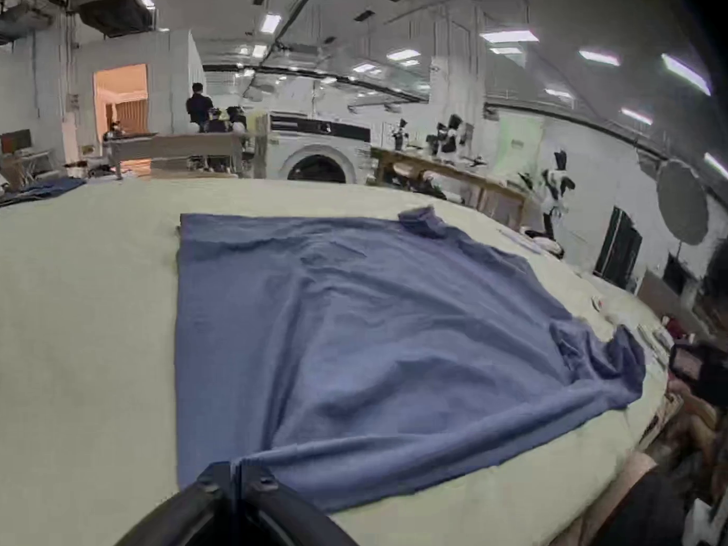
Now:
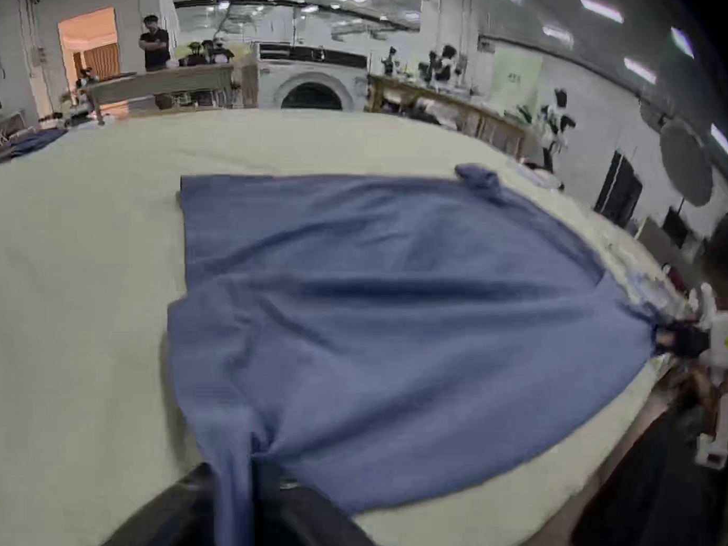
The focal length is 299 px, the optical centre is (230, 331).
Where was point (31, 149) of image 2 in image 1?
[48, 195]
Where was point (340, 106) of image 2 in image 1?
[344, 179]
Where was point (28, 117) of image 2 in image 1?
[56, 160]
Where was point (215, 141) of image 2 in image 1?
[209, 208]
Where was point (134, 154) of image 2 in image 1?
[135, 213]
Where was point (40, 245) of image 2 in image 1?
[35, 283]
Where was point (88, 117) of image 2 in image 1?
[110, 171]
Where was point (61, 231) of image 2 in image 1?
[55, 274]
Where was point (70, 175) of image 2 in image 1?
[76, 225]
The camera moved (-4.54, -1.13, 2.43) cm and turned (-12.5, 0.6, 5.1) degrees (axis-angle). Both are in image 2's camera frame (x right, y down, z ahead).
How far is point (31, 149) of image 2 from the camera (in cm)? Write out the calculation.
Match in image 1: (48, 195)
Lens distortion: too large to triangulate
Depth ≈ 62.0 cm
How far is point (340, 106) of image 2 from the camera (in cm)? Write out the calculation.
Match in image 1: (344, 179)
Lens distortion: too large to triangulate
Depth ≈ 122.3 cm
